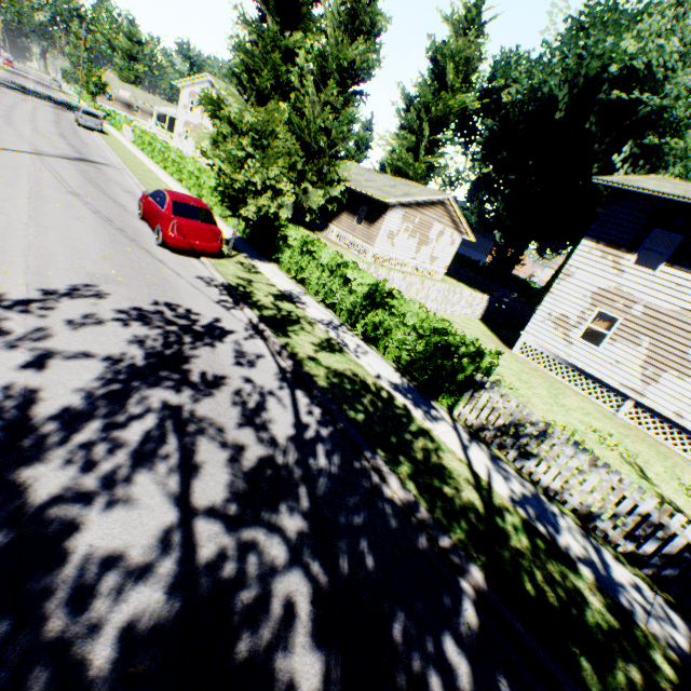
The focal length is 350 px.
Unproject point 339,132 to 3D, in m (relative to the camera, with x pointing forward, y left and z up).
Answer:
(25.12, 0.43, 15.51)

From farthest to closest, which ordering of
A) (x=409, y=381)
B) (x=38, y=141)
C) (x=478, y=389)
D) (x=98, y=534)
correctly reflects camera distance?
(x=38, y=141) > (x=409, y=381) > (x=478, y=389) > (x=98, y=534)

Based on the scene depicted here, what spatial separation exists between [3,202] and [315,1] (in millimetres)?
34039

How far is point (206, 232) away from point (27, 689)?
439 inches

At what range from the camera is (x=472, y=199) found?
6291cm

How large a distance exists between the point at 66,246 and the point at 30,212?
2570 mm

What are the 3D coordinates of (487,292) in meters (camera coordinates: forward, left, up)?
(41.03, -16.86, 6.35)

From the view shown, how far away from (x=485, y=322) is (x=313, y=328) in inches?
632

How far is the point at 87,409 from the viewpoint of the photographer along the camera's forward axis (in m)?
4.67

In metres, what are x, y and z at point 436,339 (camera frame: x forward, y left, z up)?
(8.82, -2.33, 0.15)

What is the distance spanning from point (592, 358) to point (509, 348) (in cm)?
387

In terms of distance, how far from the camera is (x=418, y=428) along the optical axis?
289 inches

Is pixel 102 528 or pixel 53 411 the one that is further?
pixel 53 411

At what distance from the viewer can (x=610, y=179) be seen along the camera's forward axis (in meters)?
14.1

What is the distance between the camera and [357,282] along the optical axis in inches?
426

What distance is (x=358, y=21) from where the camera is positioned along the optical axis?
23.1 m

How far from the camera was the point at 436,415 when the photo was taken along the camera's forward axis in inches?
323

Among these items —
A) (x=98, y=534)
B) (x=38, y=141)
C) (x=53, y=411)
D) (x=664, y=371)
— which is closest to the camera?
(x=98, y=534)

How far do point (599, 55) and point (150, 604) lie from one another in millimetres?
35535

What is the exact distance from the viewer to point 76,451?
13.4ft

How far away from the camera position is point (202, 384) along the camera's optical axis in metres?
6.06

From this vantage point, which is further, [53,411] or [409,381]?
[409,381]
